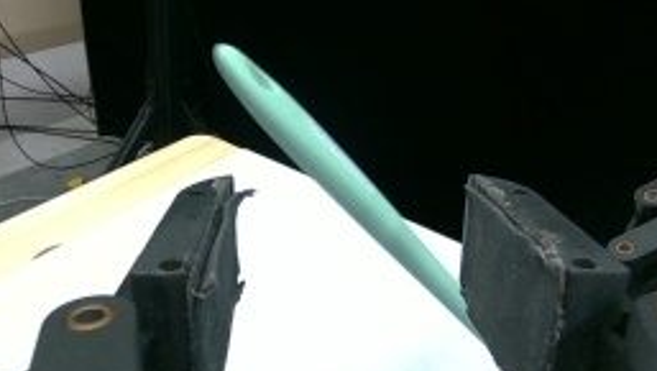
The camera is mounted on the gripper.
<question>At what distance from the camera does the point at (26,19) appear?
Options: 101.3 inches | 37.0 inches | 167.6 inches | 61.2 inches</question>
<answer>61.2 inches</answer>
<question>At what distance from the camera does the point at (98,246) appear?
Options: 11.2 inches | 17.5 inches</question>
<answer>17.5 inches</answer>
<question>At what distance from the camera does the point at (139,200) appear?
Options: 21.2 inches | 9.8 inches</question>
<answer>21.2 inches</answer>
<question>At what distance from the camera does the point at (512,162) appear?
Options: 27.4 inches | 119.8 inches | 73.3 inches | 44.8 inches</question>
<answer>44.8 inches</answer>
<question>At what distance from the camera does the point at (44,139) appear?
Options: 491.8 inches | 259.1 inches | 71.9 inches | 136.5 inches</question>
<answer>71.9 inches</answer>
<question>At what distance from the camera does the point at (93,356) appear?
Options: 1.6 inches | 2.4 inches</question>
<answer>2.4 inches</answer>
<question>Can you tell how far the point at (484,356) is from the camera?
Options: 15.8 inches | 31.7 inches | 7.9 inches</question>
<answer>15.8 inches</answer>
